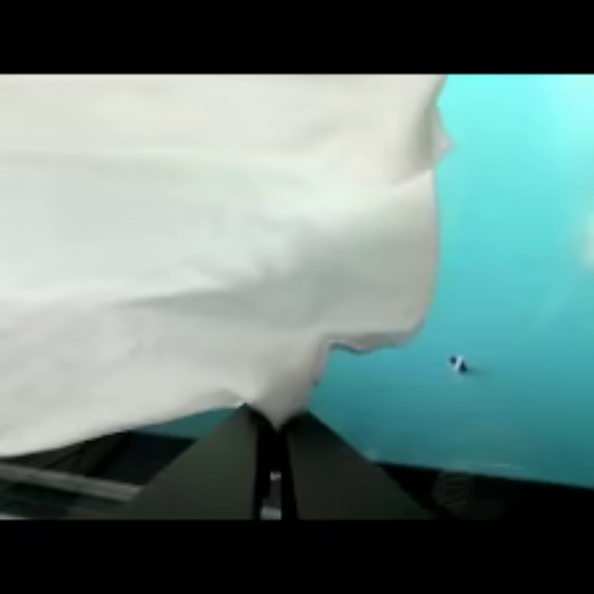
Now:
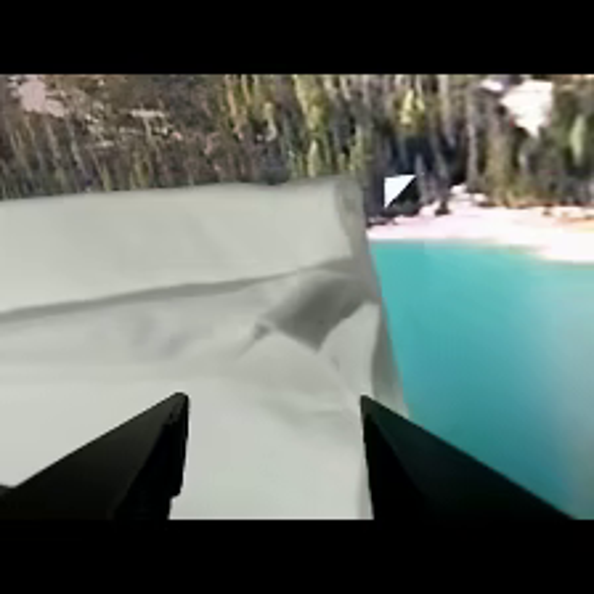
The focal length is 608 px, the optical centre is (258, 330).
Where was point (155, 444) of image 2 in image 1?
on the gripper
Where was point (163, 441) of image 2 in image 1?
on the gripper
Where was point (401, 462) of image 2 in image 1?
on the gripper
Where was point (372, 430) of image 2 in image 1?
on the gripper
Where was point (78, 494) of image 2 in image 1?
on the gripper
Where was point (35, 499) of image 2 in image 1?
on the gripper
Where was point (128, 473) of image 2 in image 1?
on the gripper
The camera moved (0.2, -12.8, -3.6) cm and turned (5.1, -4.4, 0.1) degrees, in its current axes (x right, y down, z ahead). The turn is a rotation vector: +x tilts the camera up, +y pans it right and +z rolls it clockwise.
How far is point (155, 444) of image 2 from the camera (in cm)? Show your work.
Same point in image 1: it moves with the camera, so can't triangulate
Estimated depth ≈ 16.8 cm
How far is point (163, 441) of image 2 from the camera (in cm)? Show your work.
Same point in image 1: it moves with the camera, so can't triangulate
Estimated depth ≈ 17.5 cm
